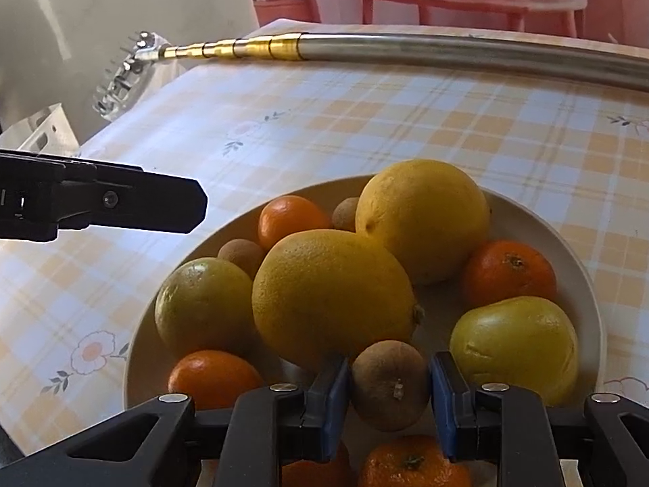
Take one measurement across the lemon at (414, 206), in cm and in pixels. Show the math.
Real span: about 5.2 cm
Opposite edges: (378, 174), (469, 255)
Span in pixels = sqrt((469 - 378)^2 + (255 - 174)^2) = 122 px
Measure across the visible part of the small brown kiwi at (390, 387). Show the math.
Real span: about 2.3 cm
Opposite edges: (390, 340), (390, 431)
Span in pixels = 431 - 340 = 91 px
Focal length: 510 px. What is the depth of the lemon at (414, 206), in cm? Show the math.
Distance = focal length * real span / span in pixels = 510 * 5.2 / 122 = 21.7 cm
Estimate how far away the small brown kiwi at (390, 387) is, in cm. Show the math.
Distance = focal length * real span / span in pixels = 510 * 2.3 / 91 = 12.9 cm
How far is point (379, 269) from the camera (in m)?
0.18
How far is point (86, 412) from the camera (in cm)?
21.1
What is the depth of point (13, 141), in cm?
104.9
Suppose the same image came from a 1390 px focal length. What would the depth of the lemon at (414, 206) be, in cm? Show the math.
Distance = focal length * real span / span in pixels = 1390 * 5.2 / 122 = 59.2 cm
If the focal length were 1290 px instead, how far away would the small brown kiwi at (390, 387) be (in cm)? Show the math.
Distance = focal length * real span / span in pixels = 1290 * 2.3 / 91 = 32.6 cm
